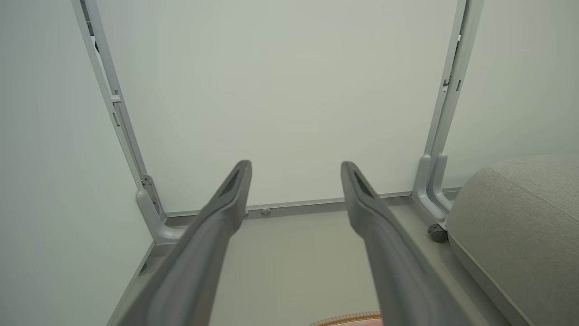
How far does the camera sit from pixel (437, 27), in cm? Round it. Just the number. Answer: 60
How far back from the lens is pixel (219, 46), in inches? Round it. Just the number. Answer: 22
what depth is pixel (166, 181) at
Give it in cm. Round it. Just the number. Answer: 70
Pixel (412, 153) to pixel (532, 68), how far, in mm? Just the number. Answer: 460
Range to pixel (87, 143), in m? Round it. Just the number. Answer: 0.42
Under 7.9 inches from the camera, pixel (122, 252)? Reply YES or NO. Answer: NO
